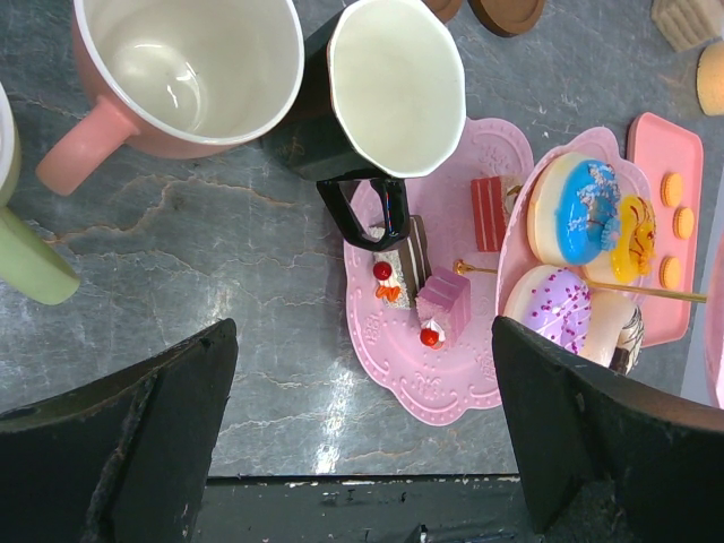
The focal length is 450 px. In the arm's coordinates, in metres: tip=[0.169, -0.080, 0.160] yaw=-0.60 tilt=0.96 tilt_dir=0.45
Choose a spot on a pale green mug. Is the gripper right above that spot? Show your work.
Pale green mug: at (28, 266)
Where the gripper would land: (220, 289)
Error right in the picture ~ -0.091 m
Error up in the picture ~ 0.021 m
Picture right, in the arm's axes = (cos(yaw), sin(yaw)) = (cos(-0.60), sin(-0.60)) = (0.825, -0.565)
Picture up, in the arm's axes = (-sin(yaw), cos(yaw)) = (0.565, 0.825)
Move = error right * picture right + error up * picture up = -0.091 * (0.825, -0.565) + 0.021 * (0.565, 0.825) = (-0.063, 0.069) m
Goal = tip + move = (0.169, -0.080) + (-0.063, 0.069) = (0.106, -0.011) m
Distance to move = sqrt((-0.063)**2 + 0.069**2) = 0.093 m
Lined up (within 0.02 m)? 0.093 >= 0.02, so no
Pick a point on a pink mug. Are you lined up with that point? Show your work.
Pink mug: at (171, 68)
Where the gripper would land: (220, 289)
Error right in the picture ~ -0.027 m
Error up in the picture ~ 0.126 m
Picture right, in the arm's axes = (cos(yaw), sin(yaw)) = (cos(-0.60), sin(-0.60)) = (0.825, -0.565)
Picture up, in the arm's axes = (-sin(yaw), cos(yaw)) = (0.565, 0.825)
Move = error right * picture right + error up * picture up = -0.027 * (0.825, -0.565) + 0.126 * (0.565, 0.825) = (0.049, 0.119) m
Goal = tip + move = (0.169, -0.080) + (0.049, 0.119) = (0.218, 0.039) m
Distance to move = sqrt(0.049**2 + 0.119**2) = 0.129 m
Lined up (within 0.02 m)? 0.129 >= 0.02, so no
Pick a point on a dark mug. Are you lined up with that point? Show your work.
Dark mug: at (390, 85)
Where the gripper would land: (220, 289)
Error right in the picture ~ 0.078 m
Error up in the picture ~ 0.119 m
Picture right, in the arm's axes = (cos(yaw), sin(yaw)) = (cos(-0.60), sin(-0.60)) = (0.825, -0.565)
Picture up, in the arm's axes = (-sin(yaw), cos(yaw)) = (0.565, 0.825)
Move = error right * picture right + error up * picture up = 0.078 * (0.825, -0.565) + 0.119 * (0.565, 0.825) = (0.132, 0.054) m
Goal = tip + move = (0.169, -0.080) + (0.132, 0.054) = (0.301, -0.026) m
Distance to move = sqrt(0.132**2 + 0.054**2) = 0.143 m
Lined up (within 0.02 m)? 0.143 >= 0.02, so no
